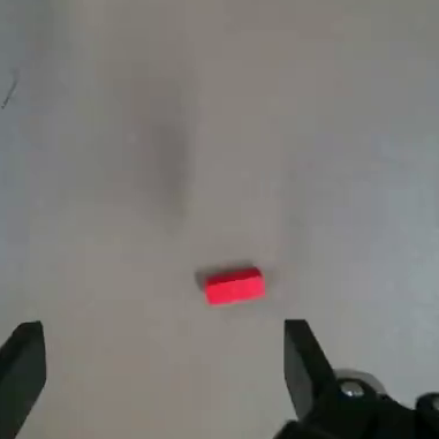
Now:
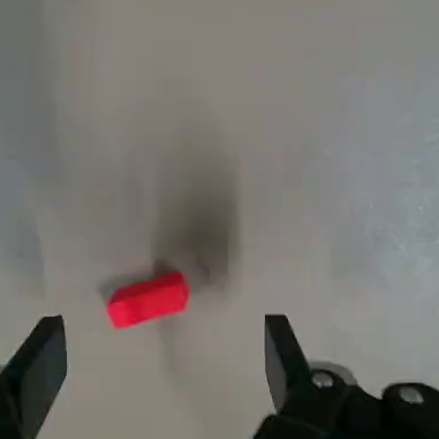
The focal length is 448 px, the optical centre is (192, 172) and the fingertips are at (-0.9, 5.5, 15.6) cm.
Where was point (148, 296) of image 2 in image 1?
[236, 282]
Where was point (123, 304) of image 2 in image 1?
[216, 287]
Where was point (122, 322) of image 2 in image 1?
[215, 300]
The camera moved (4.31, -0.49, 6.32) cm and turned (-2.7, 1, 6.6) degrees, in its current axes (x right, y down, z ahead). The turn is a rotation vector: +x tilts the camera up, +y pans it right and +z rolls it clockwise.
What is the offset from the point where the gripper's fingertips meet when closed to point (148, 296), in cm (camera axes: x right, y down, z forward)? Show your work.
In image 1: (236, 282)
Lens distortion: small
With the camera's turn undone = (236, 282) rotated by (2.7, -1, -6.6) degrees = (239, 254)
Shift in x = 239 − 148 = 91 px
Pixels from centre = 239 − 192 = 47 px
Depth = (focal length × move right − pixels from centre × move ahead) ÷ shift = (448 × 4.31 − 47 × 6.32) ÷ 91 = (1930.88 − 297.04) ÷ 91 = 1633.84 ÷ 91 = 18.0 cm
Right of the camera = (x − centre x) × depth ÷ focal length = (148 − 192) × 18.0 ÷ 448 = -1.8 cm
Down from the camera = (y − centre y) × depth ÷ focal length = (296 − 172) × 18.0 ÷ 448 = 5.0 cm
Offset = (right, down, depth) − fingertips = (-1.8, 5.0, 18.0) − (-0.9, 5.5, 15.6) = (-0.9, -0.5, 2.4) cm
If I closed now, would that point be between the fingertips? no
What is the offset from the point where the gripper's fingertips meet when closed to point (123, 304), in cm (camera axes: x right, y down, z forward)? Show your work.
In image 1: (216, 287)
Lens distortion: small
With the camera's turn undone = (216, 287) rotated by (2.7, -1, -6.6) degrees = (220, 262)
Shift in x = 220 − 123 = 97 px
Pixels from centre = 220 − 192 = 28 px
Depth = (focal length × move right − pixels from centre × move ahead) ÷ shift = (448 × 4.31 − 28 × 6.32) ÷ 97 = (1930.88 − 176.96) ÷ 97 = 1753.92 ÷ 97 = 18.1 cm
Right of the camera = (x − centre x) × depth ÷ focal length = (123 − 192) × 18.1 ÷ 448 = -2.8 cm
Down from the camera = (y − centre y) × depth ÷ focal length = (304 − 172) × 18.1 ÷ 448 = 5.3 cm
Offset = (right, down, depth) − fingertips = (-2.8, 5.3, 18.1) − (-0.9, 5.5, 15.6) = (-1.9, -0.2, 2.5) cm
If I closed now, would that point be between the fingertips? no
